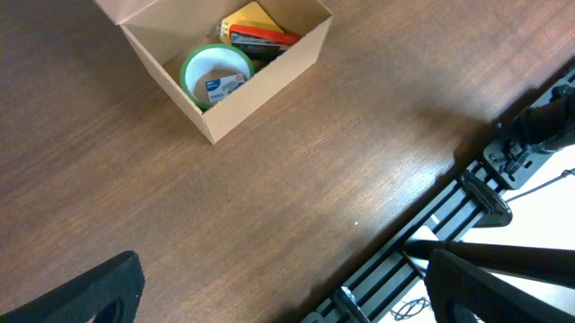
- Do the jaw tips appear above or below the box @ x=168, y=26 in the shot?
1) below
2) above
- 1
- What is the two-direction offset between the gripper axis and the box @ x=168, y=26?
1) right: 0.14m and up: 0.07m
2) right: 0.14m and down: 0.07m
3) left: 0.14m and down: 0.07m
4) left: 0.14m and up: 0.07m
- 4
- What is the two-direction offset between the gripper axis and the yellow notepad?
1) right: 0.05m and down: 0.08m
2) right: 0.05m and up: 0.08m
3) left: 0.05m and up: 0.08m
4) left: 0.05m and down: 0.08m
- 3
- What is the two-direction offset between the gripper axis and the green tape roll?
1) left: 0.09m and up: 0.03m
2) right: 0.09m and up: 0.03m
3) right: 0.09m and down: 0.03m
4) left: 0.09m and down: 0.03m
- 1
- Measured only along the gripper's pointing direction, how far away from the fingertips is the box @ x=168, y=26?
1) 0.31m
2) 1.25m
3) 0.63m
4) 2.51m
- 1
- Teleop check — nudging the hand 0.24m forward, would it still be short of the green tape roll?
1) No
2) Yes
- 2
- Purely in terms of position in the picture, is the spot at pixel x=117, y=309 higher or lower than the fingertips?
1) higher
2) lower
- 2
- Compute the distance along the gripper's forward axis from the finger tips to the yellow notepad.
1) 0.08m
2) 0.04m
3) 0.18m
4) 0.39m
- 4
